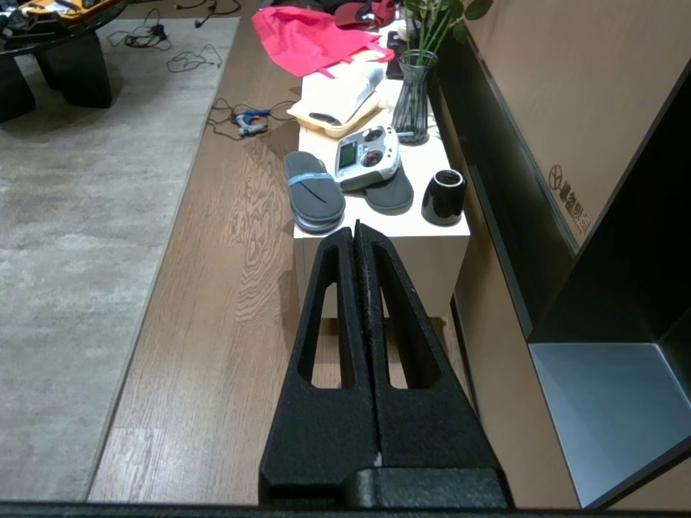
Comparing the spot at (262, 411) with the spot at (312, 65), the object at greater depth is the spot at (312, 65).
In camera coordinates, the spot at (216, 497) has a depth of 100.5 centimetres.
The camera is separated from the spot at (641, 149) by 62.9 centimetres.
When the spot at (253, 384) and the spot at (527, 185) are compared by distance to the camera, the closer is the spot at (527, 185).
